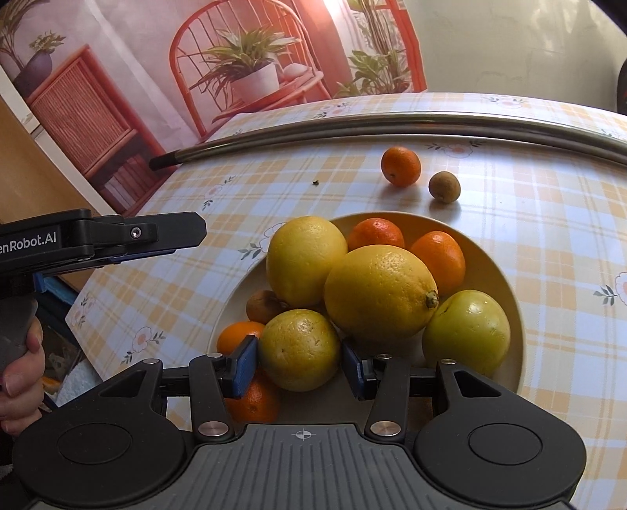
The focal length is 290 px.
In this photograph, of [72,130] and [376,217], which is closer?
[376,217]

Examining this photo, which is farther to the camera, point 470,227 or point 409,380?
point 470,227

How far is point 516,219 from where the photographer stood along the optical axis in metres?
0.18

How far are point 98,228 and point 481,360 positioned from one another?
0.586 ft

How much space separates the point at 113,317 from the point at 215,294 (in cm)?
17.1

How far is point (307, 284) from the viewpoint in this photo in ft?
0.57

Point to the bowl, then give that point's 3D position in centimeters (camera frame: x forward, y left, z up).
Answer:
(506, 283), at (13.5, -11.5, -0.5)

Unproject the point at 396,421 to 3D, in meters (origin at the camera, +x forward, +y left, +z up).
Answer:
(0.060, -0.023, -0.034)

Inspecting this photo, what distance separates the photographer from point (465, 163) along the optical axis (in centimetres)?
24.1

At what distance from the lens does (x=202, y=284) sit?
27.9 cm

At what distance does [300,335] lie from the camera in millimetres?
124

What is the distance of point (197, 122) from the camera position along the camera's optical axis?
674 millimetres

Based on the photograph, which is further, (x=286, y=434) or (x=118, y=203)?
(x=118, y=203)

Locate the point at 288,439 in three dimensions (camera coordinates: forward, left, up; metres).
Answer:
(0.055, 0.003, -0.035)

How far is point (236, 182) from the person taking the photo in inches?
15.03

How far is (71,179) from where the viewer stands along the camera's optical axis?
0.84 meters

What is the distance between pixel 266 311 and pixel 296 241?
2.01 inches

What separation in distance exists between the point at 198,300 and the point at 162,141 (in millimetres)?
588
